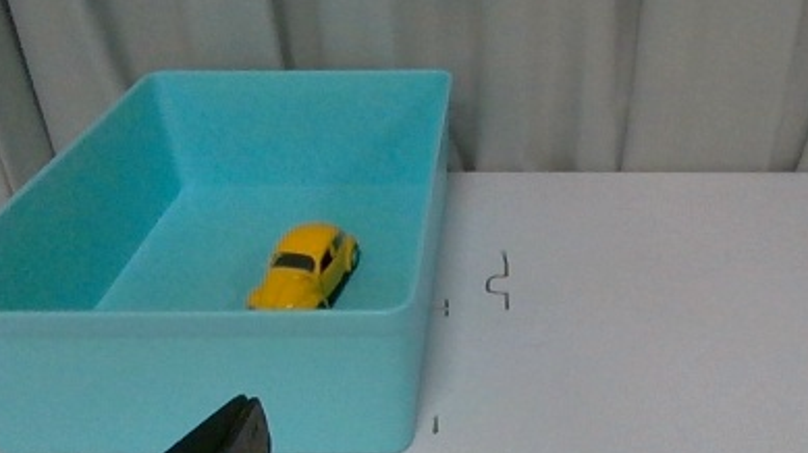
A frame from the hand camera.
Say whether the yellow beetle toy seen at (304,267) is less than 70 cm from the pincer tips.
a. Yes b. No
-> a.
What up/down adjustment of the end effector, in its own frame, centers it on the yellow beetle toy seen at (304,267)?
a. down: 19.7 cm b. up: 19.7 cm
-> a.
